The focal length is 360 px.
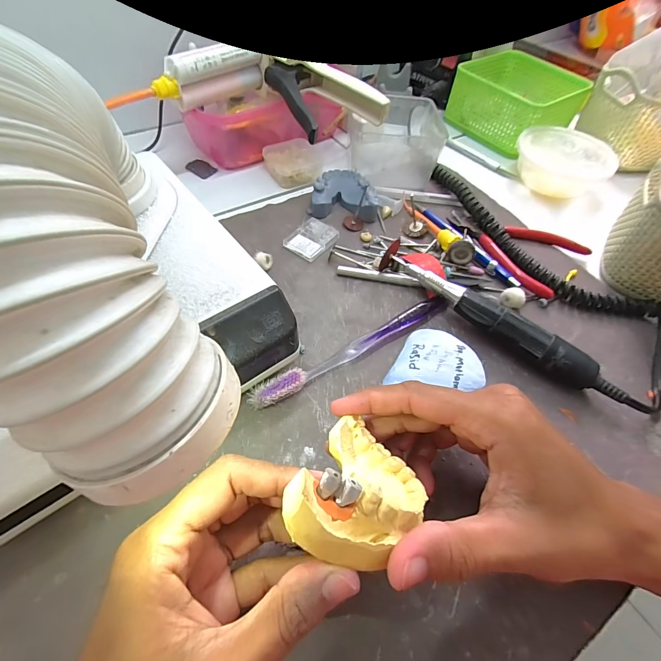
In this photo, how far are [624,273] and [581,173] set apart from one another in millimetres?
145

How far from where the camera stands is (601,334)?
30.8cm

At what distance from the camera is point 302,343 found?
0.28m

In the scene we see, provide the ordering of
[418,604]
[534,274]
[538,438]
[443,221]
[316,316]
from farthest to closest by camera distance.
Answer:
[443,221] > [534,274] > [316,316] > [418,604] > [538,438]

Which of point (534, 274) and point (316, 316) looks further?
point (534, 274)

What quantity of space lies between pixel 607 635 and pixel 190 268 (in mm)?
736

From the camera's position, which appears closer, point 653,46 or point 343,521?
point 343,521

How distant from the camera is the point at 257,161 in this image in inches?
16.06

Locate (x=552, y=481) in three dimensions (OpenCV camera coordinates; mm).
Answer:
(94, 64, 154)

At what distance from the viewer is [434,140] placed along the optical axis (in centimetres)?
38.4

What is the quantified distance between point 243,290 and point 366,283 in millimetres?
133

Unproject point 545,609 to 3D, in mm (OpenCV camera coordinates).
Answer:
(114, 148, 192)

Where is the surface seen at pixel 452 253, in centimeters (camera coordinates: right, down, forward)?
(11.2, -7.1, 33.3)

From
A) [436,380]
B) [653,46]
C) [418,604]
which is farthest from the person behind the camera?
[653,46]

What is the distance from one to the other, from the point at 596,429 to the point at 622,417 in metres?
0.03

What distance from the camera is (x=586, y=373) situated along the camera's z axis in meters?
0.26

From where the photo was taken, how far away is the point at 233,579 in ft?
0.55

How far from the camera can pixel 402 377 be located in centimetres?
24.4

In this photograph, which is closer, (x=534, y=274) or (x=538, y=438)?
(x=538, y=438)

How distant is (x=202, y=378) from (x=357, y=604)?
0.515 feet

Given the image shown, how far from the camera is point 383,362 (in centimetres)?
27.4

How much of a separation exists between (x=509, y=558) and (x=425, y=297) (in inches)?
8.16

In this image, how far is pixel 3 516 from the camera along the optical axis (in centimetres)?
17.1
